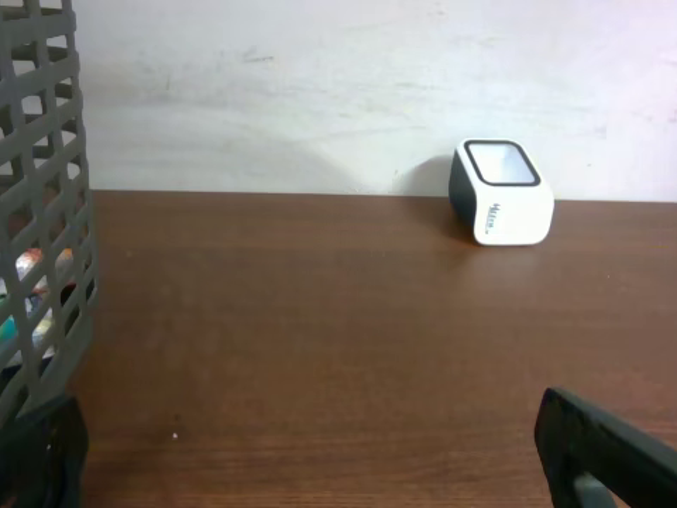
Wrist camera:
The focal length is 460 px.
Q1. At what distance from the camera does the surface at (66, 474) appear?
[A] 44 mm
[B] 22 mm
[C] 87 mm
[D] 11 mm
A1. C

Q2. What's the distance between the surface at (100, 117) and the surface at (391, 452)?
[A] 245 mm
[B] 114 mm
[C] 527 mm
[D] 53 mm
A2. C

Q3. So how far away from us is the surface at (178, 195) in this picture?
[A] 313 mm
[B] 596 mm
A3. B

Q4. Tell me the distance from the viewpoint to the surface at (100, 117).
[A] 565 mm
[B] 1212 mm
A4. A

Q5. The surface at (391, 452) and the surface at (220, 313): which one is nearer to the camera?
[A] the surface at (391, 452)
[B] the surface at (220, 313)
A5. A

